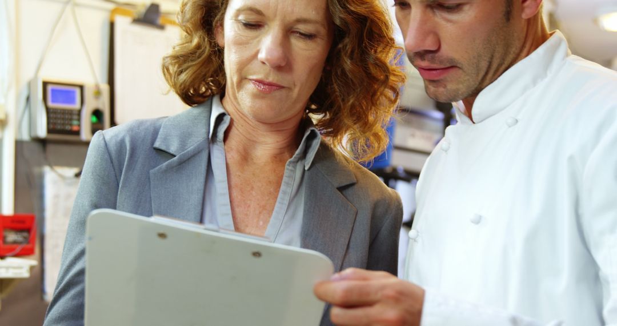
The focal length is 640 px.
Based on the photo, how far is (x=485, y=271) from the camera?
1164 mm

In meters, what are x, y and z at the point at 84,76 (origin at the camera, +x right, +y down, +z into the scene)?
(-1.00, -0.38, 2.85)

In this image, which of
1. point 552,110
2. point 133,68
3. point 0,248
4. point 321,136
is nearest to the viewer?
point 552,110

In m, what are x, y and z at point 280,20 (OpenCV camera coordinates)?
(-0.06, -0.31, 1.37)

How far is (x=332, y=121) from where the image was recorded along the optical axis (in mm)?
1692

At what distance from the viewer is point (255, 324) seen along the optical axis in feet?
3.10

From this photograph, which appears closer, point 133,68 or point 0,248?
point 0,248

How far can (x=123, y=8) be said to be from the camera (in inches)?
115

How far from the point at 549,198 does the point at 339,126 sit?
68 cm

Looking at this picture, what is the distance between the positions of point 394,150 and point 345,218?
2863mm

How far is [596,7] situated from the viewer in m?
5.08

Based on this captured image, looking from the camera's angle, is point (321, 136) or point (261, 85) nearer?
point (261, 85)

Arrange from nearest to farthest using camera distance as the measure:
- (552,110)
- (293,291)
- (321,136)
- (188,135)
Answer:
(293,291)
(552,110)
(188,135)
(321,136)

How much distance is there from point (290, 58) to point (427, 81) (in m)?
0.30

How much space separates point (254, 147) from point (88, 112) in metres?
1.55

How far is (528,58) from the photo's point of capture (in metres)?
1.23

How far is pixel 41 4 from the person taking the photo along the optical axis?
8.98ft

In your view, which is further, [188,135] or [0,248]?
[0,248]

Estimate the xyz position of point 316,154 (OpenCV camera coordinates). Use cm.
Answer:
(2, -2, 157)

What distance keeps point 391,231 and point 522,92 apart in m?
0.47

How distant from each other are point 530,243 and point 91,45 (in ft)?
7.60

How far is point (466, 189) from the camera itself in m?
1.29

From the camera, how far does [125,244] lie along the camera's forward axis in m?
0.88
